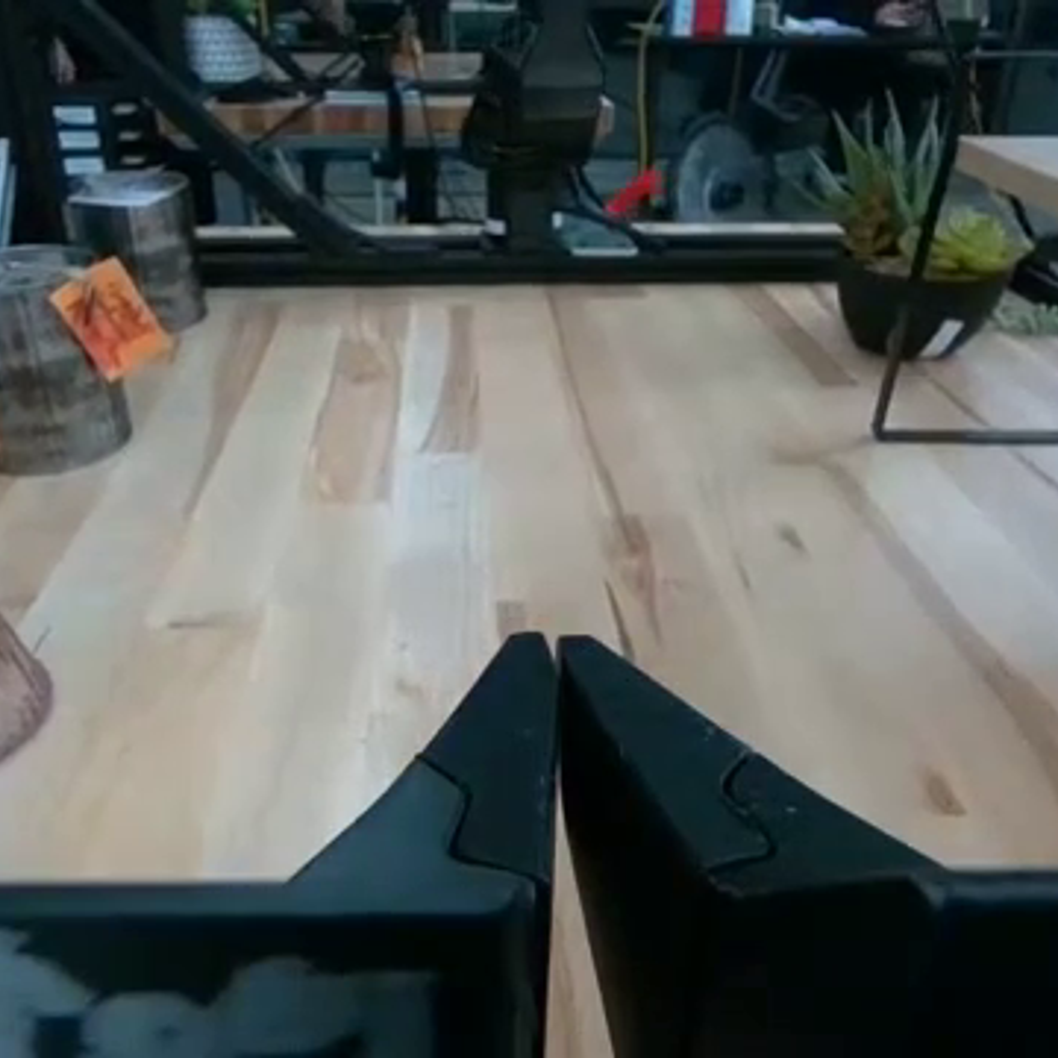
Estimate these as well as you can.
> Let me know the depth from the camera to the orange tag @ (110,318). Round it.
Its depth is about 44 centimetres.
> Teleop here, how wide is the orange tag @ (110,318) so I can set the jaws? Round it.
About 4 centimetres across.
